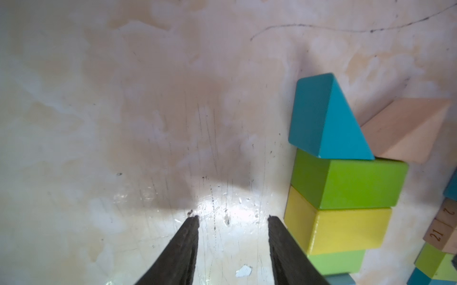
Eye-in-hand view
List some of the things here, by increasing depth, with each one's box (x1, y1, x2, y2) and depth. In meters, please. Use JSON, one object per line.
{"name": "blue block", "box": [289, 73, 374, 160], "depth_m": 0.083}
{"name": "green rectangular block", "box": [291, 149, 408, 209], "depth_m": 0.090}
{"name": "yellow rectangular block", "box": [284, 186, 392, 255], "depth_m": 0.096}
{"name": "brown wooden block", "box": [361, 98, 451, 163], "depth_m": 0.099}
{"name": "light green block", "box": [307, 250, 365, 275], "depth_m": 0.115}

